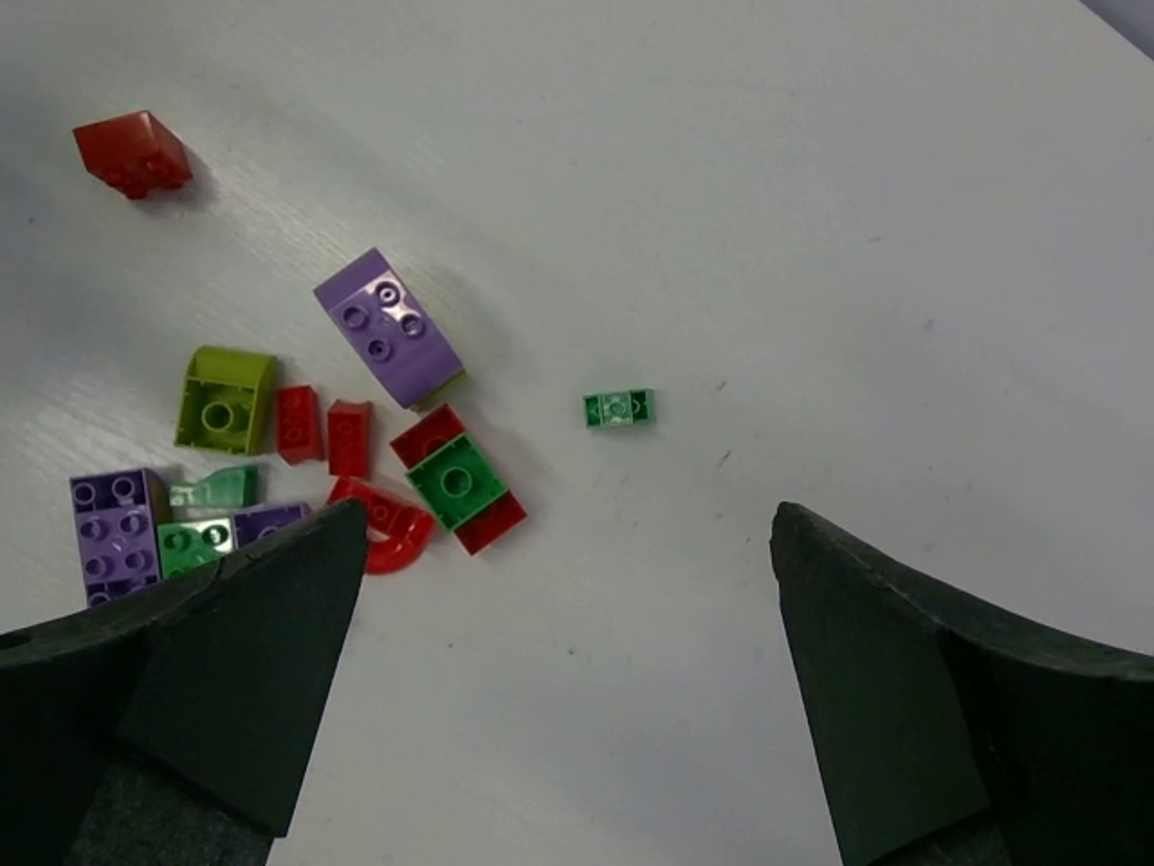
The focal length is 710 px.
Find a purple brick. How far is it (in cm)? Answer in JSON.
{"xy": [366, 298], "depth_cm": 28.3}
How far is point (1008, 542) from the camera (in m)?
0.380
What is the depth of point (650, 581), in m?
0.354
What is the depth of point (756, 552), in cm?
36.2
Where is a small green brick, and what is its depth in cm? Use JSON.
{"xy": [455, 479], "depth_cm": 30.9}
